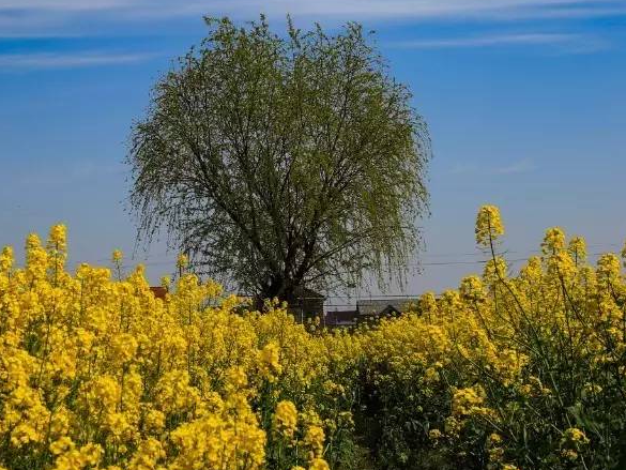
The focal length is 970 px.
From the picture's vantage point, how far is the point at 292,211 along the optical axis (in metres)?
30.9

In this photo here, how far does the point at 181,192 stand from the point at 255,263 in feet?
11.0

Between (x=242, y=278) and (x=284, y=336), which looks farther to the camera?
(x=242, y=278)

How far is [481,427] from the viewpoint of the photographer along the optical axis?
8.85m

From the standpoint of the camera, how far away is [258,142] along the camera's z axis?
101 feet

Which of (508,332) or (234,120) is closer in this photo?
(508,332)

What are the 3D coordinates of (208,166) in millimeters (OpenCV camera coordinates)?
(-3363, -2195, 30988)

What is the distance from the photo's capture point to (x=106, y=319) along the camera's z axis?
8.16 metres

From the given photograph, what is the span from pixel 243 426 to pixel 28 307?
3362mm

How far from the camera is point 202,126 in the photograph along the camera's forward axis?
31.1m

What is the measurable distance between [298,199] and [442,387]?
60.5 feet

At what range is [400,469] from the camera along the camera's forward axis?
10.6 metres

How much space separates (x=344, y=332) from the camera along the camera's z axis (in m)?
19.7

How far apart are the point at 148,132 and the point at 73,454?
2741 cm

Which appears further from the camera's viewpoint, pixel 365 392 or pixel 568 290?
pixel 365 392

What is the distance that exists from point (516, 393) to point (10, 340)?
13.2ft

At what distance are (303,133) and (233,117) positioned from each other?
228cm

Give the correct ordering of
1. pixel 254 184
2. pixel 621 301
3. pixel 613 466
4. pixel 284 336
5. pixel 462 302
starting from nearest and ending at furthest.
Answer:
pixel 613 466
pixel 621 301
pixel 462 302
pixel 284 336
pixel 254 184

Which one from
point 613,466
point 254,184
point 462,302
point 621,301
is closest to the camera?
point 613,466

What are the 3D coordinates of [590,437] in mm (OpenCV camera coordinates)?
(1907, 1387, 6932)

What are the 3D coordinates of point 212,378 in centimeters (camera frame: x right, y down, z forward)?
(-113, 160, 1099)

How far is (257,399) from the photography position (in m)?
11.8

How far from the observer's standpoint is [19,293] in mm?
8221
